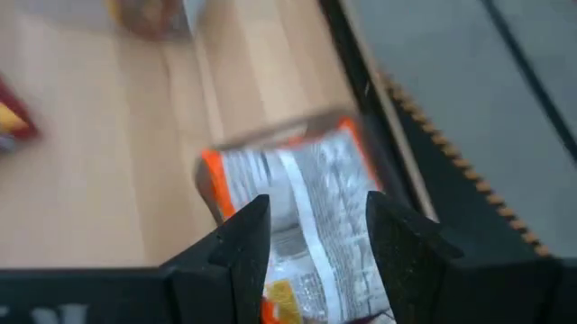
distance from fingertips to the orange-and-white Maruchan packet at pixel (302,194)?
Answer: Distance is 0.072m.
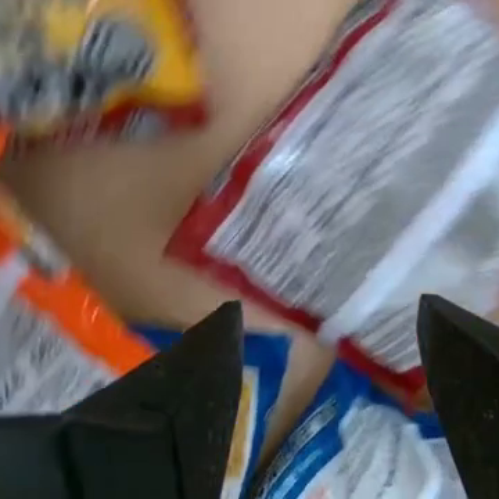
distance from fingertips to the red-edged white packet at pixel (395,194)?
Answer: Distance is 0.097m.
